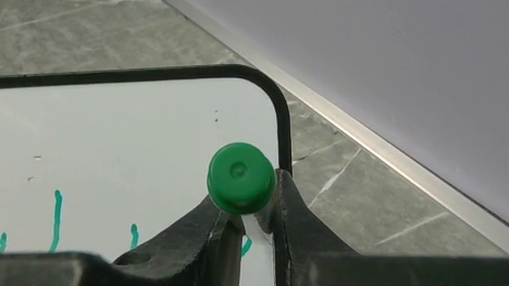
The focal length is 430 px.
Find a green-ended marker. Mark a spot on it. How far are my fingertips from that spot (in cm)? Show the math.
Where the fingertips would meet: at (258, 181), depth: about 14.9 cm
Green-ended marker: at (239, 173), depth: about 9.2 cm
Ahead = object depth - fingertip depth = 9.2 - 14.9 = -5.7 cm
Right of the fingertips: about -0.2 cm
Down from the fingertips: about -0.9 cm
Total distance = sqrt(ahead^2 + right^2 + down^2) = sqrt((-5.7)^2 + (-0.2)^2 + (-0.9)^2) = 5.8 cm
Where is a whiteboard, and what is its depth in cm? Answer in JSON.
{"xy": [73, 162], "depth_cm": 19.5}
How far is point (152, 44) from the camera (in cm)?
51.8
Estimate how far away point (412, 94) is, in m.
0.362
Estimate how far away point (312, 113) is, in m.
0.430
